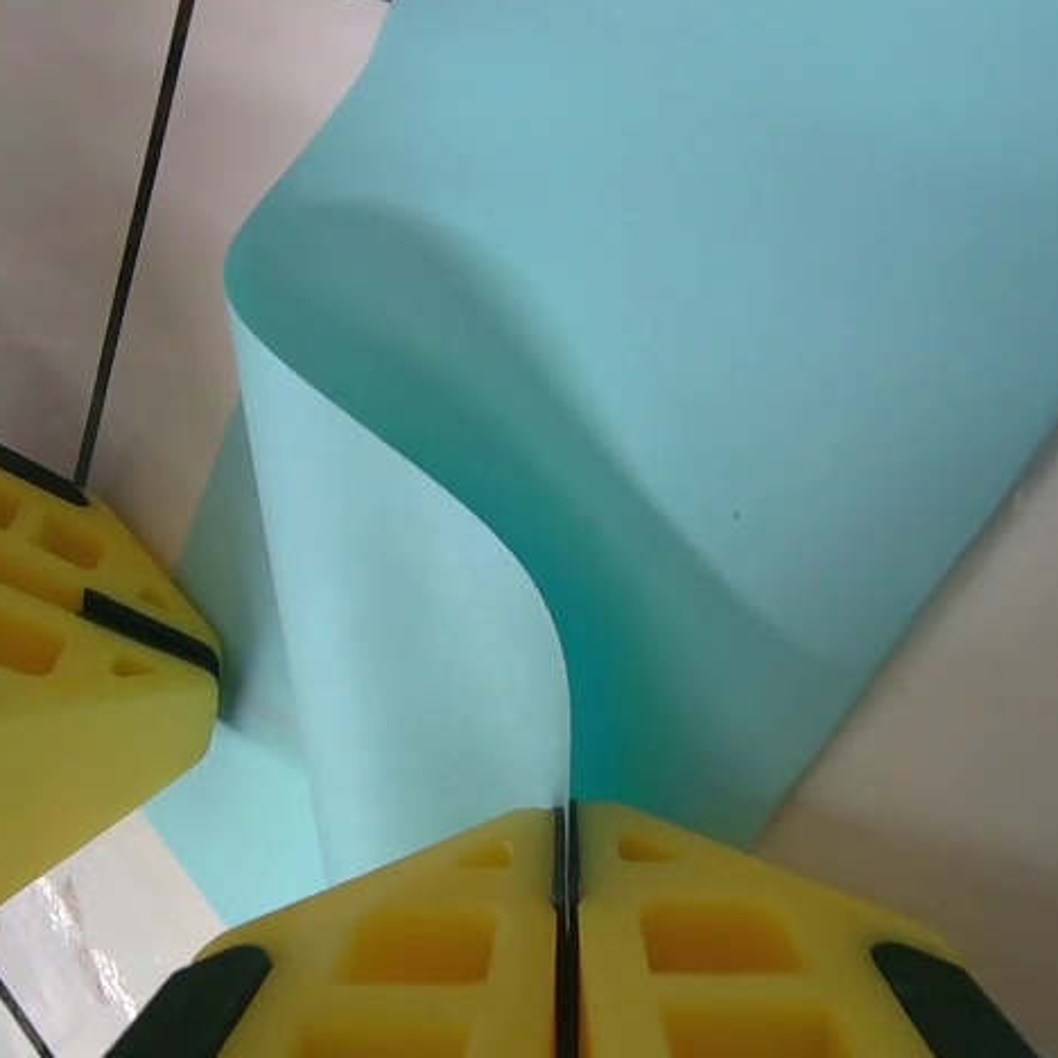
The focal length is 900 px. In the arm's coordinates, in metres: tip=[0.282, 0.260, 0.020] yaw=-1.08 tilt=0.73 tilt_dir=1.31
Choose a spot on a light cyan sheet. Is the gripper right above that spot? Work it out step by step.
Light cyan sheet: pixel (726, 279)
Going straight down, the gripper lands at: (616, 827)
Gap right in the picture ≈ 0.016 m
Gap up in the picture ≈ 0.060 m
Picture right, in the arm's axes = (cos(yaw), sin(yaw)) = (cos(-1.08), sin(-1.08)) = (0.471, -0.882)
Picture up, in the arm's axes = (-sin(yaw), cos(yaw)) = (0.882, 0.471)
Move = gap right × picture right + gap up × picture up = 0.016 × (0.471, -0.882) + 0.060 × (0.882, 0.471) = (0.060, 0.014) m
New position = tip + move = (0.282, 0.260) + (0.060, 0.014) = (0.342, 0.274) m
Length of the move = √(0.060² + 0.014²) = 0.062 m
Lined up (within 0.02 m)? 0.062 ≥ 0.02, so no
